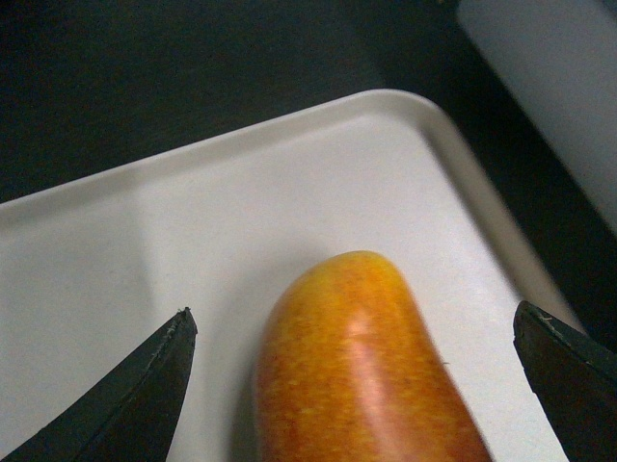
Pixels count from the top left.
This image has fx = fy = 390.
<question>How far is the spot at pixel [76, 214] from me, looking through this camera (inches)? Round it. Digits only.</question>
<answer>7</answer>
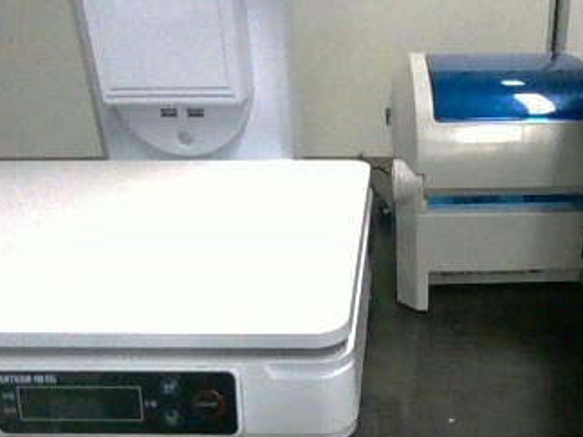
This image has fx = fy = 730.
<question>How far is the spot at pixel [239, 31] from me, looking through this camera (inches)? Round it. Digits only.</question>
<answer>25</answer>
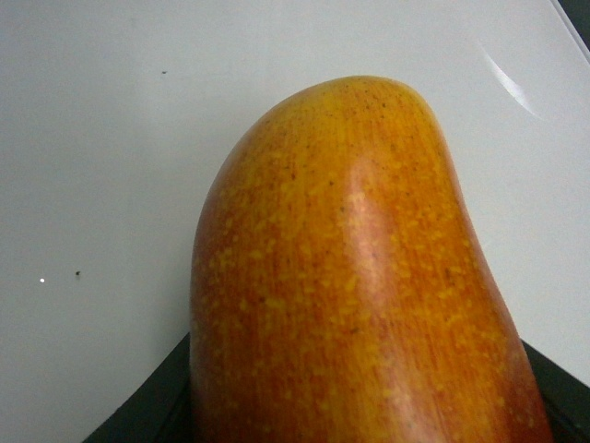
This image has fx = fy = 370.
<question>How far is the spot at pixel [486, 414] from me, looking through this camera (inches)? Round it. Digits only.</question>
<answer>2</answer>
